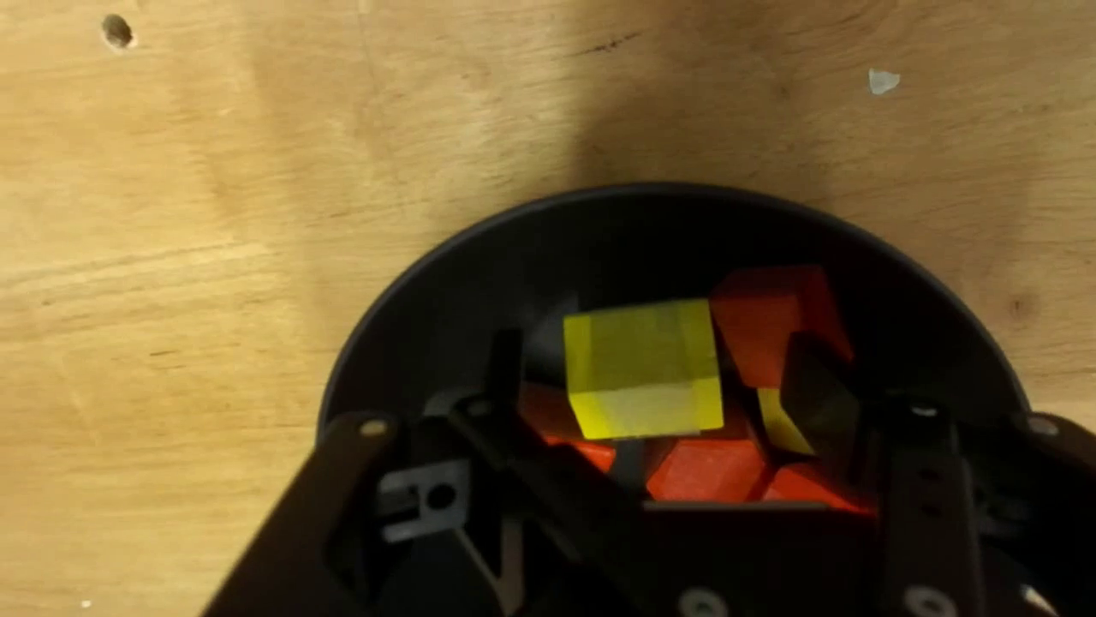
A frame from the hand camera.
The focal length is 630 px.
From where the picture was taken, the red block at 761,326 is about 157 mm away.
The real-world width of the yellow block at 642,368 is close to 37 mm.
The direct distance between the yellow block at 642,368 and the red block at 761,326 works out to 32 mm.
